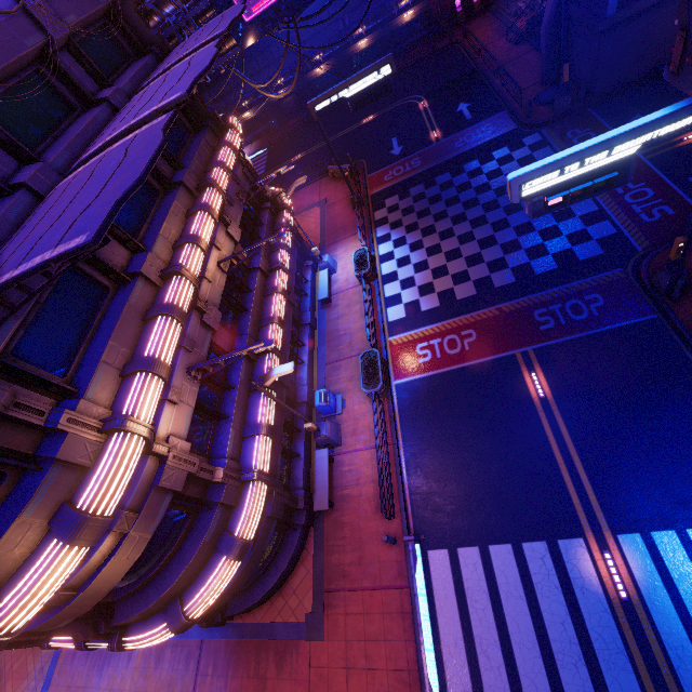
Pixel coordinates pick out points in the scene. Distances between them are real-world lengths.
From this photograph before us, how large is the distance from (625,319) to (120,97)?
64.3 ft

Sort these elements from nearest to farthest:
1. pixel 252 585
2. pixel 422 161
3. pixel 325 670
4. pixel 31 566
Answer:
pixel 31 566, pixel 325 670, pixel 252 585, pixel 422 161

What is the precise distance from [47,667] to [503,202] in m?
32.9

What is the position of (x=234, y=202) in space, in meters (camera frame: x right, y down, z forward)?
(-5.17, -6.62, 15.98)

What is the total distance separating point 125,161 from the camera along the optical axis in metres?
6.00

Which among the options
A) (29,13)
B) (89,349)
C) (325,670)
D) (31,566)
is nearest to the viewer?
(31,566)

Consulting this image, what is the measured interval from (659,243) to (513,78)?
16.2m

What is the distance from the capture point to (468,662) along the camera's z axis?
10.3m

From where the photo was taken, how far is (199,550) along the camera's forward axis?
391 inches

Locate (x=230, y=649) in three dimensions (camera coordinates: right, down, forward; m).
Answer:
(-4.40, 11.58, 13.21)

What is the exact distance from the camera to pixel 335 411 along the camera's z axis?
16609 mm

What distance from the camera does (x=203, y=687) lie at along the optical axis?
12.9m

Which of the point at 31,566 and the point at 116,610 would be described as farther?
the point at 116,610

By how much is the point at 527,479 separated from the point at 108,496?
40.5 feet

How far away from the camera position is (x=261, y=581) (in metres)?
13.3

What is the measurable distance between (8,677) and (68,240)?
2513 cm

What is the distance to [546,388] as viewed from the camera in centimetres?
1334

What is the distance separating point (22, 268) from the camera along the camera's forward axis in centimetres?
493

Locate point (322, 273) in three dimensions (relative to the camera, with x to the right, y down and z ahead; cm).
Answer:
(-147, -461, 2188)

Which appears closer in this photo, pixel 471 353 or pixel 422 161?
pixel 471 353

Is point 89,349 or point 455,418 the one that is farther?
point 455,418

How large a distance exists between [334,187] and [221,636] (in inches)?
1138

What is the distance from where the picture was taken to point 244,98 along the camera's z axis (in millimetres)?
40219
